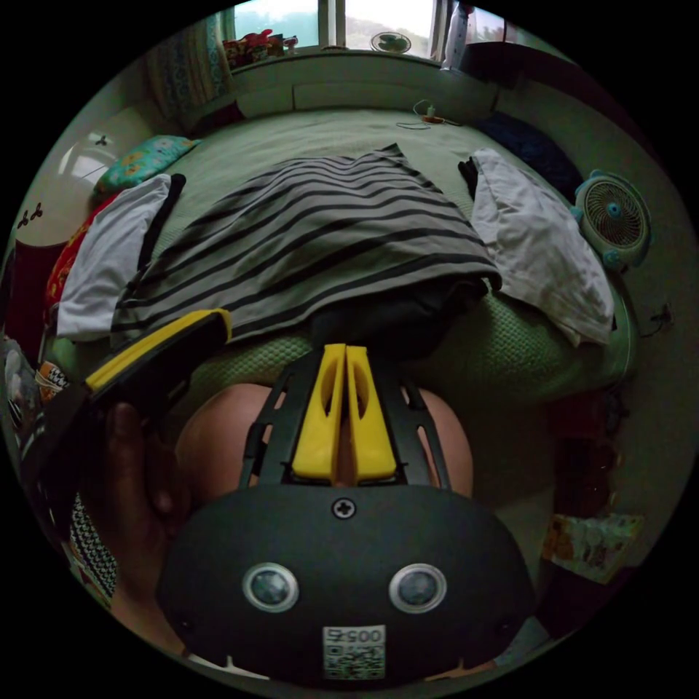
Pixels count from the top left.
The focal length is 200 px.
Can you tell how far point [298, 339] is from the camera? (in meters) Around 0.233m.
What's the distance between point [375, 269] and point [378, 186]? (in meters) I get 0.178m.
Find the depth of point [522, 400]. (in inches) I'd estimate 9.4in.
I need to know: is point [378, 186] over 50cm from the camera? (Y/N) N
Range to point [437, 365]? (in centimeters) The depth is 23.6cm.
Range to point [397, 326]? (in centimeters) Estimated at 19.1cm.
